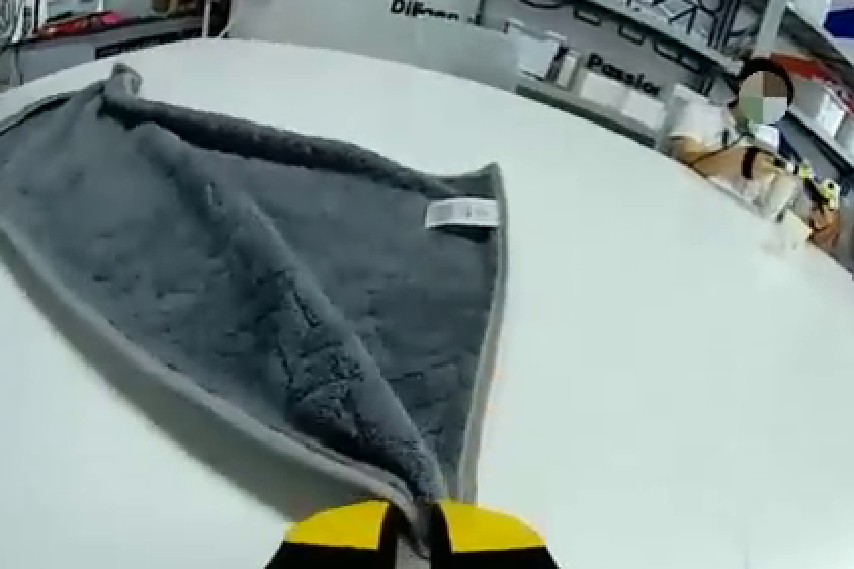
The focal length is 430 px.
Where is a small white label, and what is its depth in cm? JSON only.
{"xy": [450, 211], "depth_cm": 31.1}
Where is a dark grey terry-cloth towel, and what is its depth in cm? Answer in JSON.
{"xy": [262, 264], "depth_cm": 20.2}
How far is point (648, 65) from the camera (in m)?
2.188
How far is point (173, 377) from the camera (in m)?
0.157
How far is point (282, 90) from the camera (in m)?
0.592
